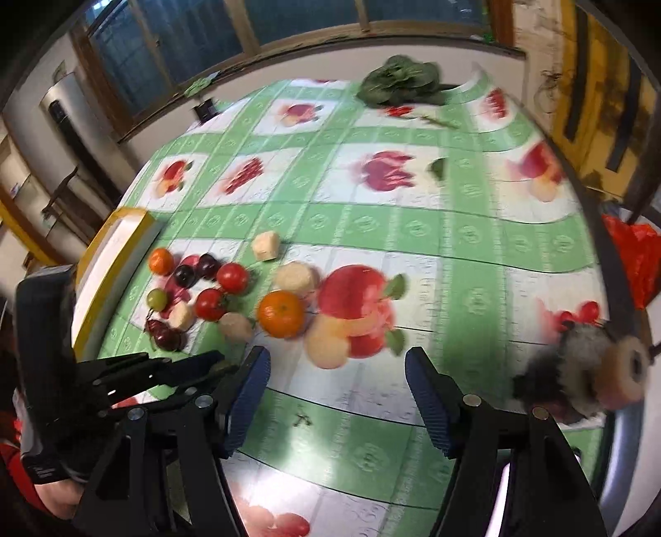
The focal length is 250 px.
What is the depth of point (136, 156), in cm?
139.7
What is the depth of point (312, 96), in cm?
44.7
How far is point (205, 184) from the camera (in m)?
0.374
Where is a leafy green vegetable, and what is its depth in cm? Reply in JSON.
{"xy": [400, 81], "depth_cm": 33.8}
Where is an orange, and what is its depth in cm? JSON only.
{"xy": [281, 312], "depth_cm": 17.6}
